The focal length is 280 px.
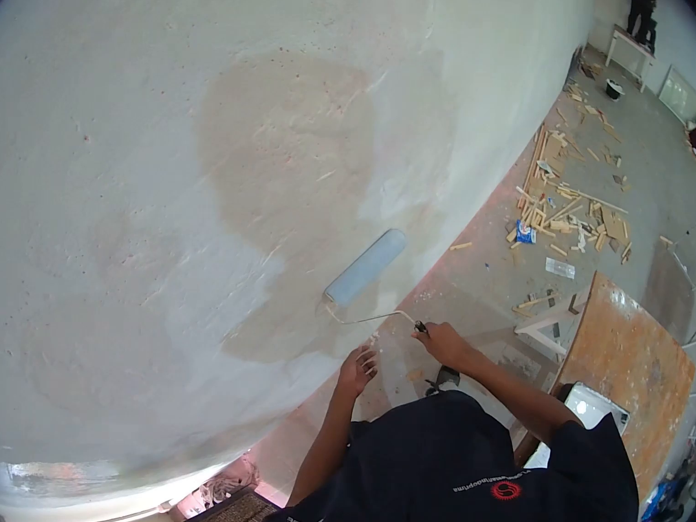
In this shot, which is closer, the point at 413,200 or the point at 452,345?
the point at 452,345

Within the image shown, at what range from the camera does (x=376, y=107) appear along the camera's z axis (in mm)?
367

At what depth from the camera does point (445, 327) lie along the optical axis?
511mm

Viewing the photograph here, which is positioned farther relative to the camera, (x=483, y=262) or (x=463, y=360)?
(x=483, y=262)

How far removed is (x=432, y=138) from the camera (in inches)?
21.93

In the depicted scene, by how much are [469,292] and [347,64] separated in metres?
1.415

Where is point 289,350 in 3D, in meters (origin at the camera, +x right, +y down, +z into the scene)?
(-0.156, 0.243, 0.721)

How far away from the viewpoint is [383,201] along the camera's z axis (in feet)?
1.883

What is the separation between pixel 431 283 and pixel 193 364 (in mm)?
1302

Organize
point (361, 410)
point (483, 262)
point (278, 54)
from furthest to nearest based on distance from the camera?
point (483, 262) > point (361, 410) > point (278, 54)

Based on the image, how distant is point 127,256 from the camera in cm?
22.3

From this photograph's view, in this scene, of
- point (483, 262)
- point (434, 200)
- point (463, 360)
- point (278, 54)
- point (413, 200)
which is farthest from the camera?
point (483, 262)

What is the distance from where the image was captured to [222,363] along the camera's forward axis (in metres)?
0.496

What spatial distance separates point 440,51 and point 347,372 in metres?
0.686

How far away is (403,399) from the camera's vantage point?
4.317 feet

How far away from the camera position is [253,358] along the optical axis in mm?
589

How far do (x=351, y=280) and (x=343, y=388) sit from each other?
246 mm

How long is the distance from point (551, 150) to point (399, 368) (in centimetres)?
195.2

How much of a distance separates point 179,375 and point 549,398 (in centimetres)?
64.3

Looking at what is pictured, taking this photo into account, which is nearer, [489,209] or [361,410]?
[361,410]

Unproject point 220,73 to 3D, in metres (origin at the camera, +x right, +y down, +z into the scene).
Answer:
(-0.112, -0.167, 0.189)

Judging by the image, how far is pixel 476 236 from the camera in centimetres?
153.9

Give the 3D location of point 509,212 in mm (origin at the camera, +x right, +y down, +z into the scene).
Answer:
(1021, -301, 1539)
